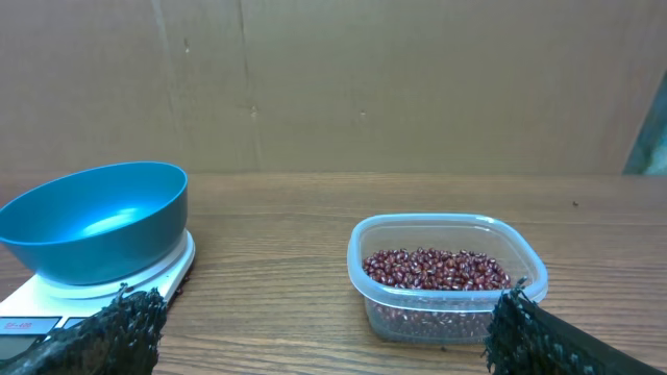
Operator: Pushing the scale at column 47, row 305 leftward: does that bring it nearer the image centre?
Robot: no
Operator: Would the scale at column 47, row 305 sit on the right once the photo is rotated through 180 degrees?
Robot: yes
